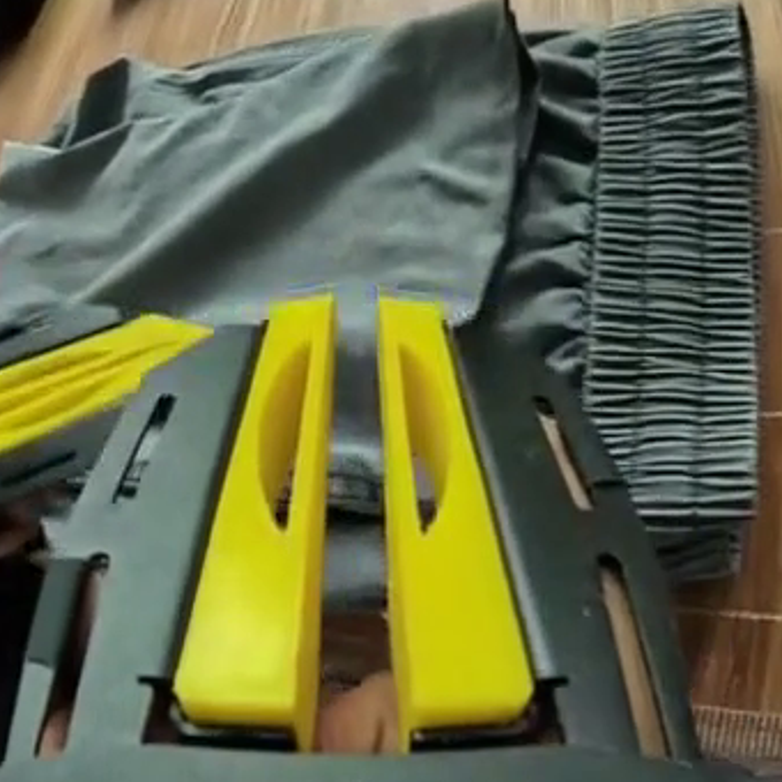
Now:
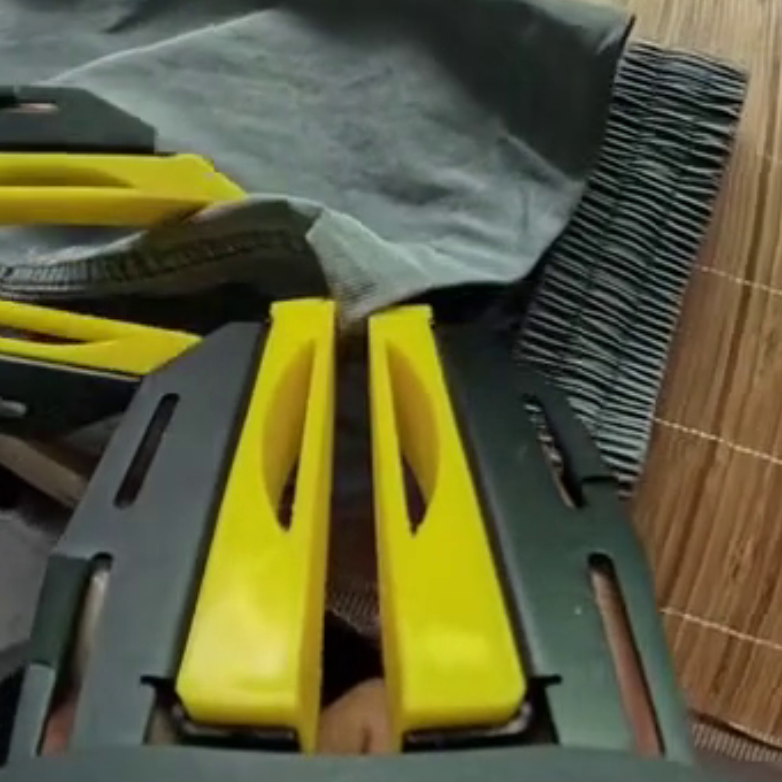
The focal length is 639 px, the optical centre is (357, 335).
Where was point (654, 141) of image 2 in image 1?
[663, 120]
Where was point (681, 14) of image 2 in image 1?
out of view
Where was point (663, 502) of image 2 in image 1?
out of view
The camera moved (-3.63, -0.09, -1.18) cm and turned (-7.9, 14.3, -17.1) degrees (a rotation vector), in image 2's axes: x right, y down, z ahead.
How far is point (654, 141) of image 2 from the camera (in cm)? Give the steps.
Same point in image 1: (663, 120)
Lens distortion: too large to triangulate
Depth by eye ≈ 23.9 cm
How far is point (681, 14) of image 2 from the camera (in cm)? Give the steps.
Same point in image 1: out of view, so can't triangulate
Depth by eye ≈ 29.7 cm
